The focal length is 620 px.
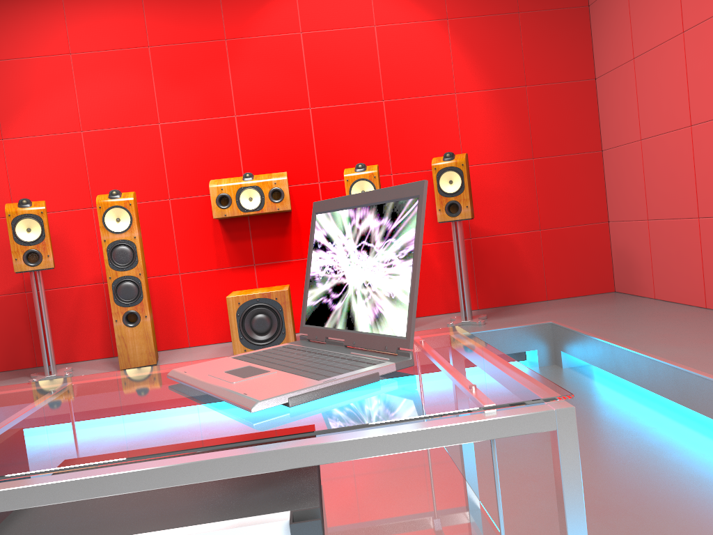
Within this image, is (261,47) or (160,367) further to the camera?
(261,47)

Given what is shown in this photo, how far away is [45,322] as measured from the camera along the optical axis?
3585 millimetres

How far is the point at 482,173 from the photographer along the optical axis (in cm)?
427

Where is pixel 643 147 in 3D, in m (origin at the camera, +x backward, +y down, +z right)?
(-3.82, -0.74, 1.77)

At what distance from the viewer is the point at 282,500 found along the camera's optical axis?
807mm

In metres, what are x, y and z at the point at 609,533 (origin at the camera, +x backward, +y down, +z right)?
(-1.70, 0.73, 0.70)

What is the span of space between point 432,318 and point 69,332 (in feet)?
7.94

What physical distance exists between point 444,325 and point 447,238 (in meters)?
0.71

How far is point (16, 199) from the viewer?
4015mm

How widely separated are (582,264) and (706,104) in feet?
4.74

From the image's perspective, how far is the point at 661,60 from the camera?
11.6 ft

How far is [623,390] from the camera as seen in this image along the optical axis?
294 cm

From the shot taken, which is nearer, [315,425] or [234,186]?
[315,425]

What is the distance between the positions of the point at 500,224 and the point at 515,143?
57cm

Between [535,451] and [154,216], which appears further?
[154,216]

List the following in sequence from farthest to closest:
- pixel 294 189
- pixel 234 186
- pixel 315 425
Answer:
pixel 294 189
pixel 234 186
pixel 315 425

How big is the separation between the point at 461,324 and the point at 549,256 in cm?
100

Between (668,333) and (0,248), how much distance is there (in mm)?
3976

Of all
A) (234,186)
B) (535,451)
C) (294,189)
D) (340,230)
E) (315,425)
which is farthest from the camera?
(294,189)

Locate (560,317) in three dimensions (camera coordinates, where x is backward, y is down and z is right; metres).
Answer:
(-3.67, 0.30, 1.21)

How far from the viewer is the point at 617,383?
3065mm

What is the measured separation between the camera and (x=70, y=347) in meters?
4.09

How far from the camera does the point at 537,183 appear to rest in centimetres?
431
